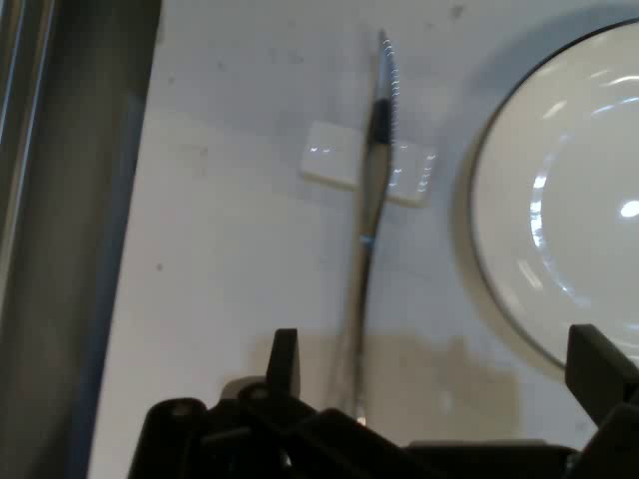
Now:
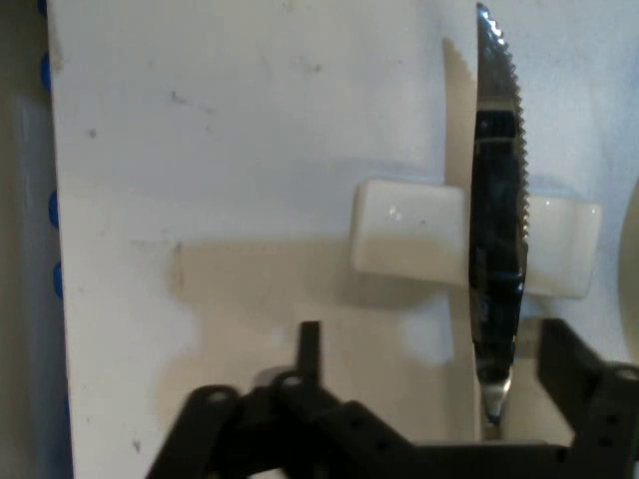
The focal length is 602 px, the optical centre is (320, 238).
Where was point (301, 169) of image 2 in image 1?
[281, 113]
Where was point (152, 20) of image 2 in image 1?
[215, 22]
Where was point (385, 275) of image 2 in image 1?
[317, 181]
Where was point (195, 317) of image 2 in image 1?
[206, 191]
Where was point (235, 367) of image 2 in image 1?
[223, 224]
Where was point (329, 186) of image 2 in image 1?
[295, 125]
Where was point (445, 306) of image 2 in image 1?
[348, 203]
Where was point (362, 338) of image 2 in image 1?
[298, 216]
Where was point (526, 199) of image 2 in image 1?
[395, 140]
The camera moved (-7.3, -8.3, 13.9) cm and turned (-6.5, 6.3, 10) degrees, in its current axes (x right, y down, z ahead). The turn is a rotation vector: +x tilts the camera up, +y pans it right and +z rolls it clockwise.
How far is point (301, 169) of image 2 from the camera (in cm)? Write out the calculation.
Same point in image 1: (281, 113)
Lens distortion: small
With the camera's turn undone = (281, 113) rotated by (6.5, -6.3, -10) degrees = (183, 53)
Disparity in x = 183 - 301 = -118 px
Pixels from centre = 183 - 320 = -137 px
Depth = (focal length * move right - pixels from centre * move ahead) / disparity = (602 * (-7.3) - (-137) * 13.9) / (-118) = (-4394.6 - (-1904.3)) / (-118) = -2490.3 / (-118) = 21.1 cm
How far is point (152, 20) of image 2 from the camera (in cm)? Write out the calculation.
Same point in image 1: (215, 22)
Lens distortion: small
With the camera's turn undone = (215, 22) rotated by (6.5, -6.3, -10) degrees = (93, -37)
Disparity in x = 93 - 152 = -59 px
Pixels from centre = 93 - 320 = -227 px
Depth = (focal length * move right - pixels from centre * move ahead) / disparity = (602 * (-7.3) - (-227) * 13.9) / (-59) = (-4394.6 - (-3155.3)) / (-59) = -1239.3 / (-59) = 21.0 cm
